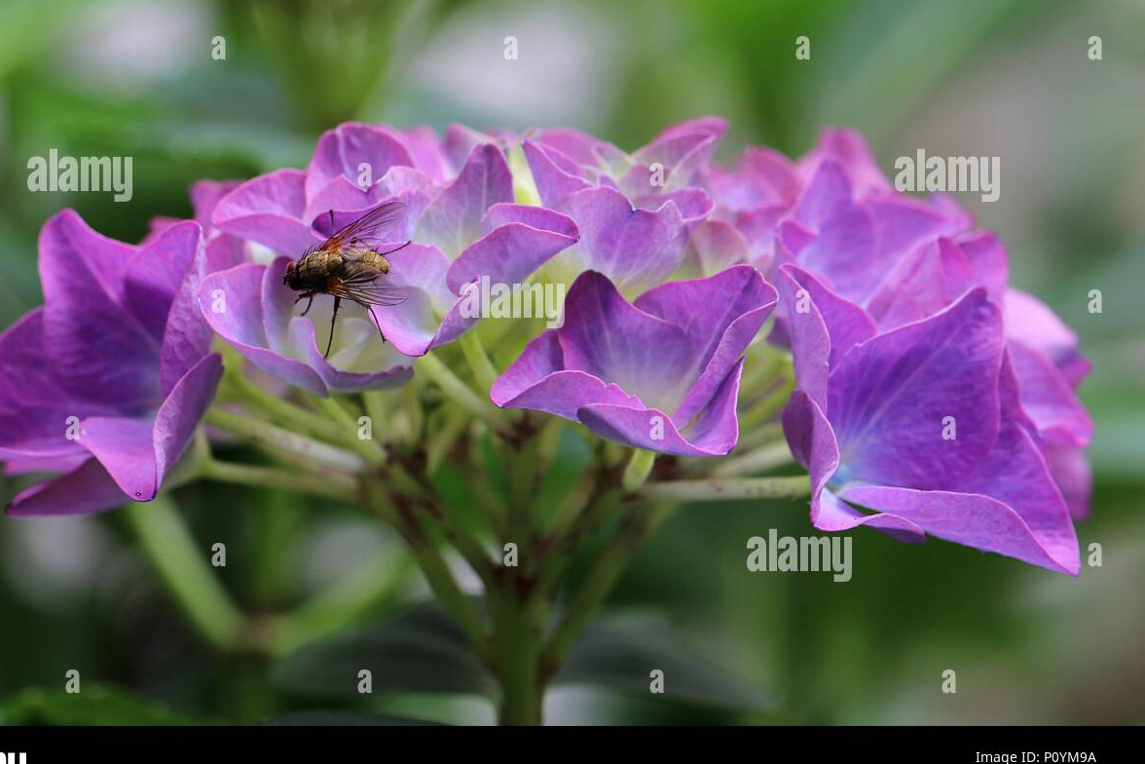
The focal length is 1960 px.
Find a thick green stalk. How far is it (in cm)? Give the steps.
Location: (727, 489)
Endpoints: (638, 494), (810, 485)
Size in the image = √((810 - 638)² + (494 - 485)²) = 172 px
Physical size ≈ 1.3 cm
Distance from the camera = focal length · physical size / size in the image = 1960 · 1.3 / 172 = 14.8 cm
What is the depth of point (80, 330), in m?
0.149
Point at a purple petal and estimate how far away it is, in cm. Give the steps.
Location: (973, 523)
Endpoints: (849, 488), (1077, 554)
Size in the image = √((1077 - 849)² + (554 - 488)²) = 237 px
Physical size ≈ 1.6 cm
Distance from the camera = focal length · physical size / size in the image = 1960 · 1.6 / 237 = 13.2 cm
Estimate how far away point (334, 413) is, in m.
0.146
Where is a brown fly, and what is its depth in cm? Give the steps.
Location: (349, 266)
Endpoints: (304, 315), (403, 206)
Size in the image = √((403 - 304)² + (315 - 206)²) = 147 px
Physical size ≈ 1.1 cm
Distance from the camera = focal length · physical size / size in the image = 1960 · 1.1 / 147 = 14.7 cm
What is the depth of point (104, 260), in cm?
14.9
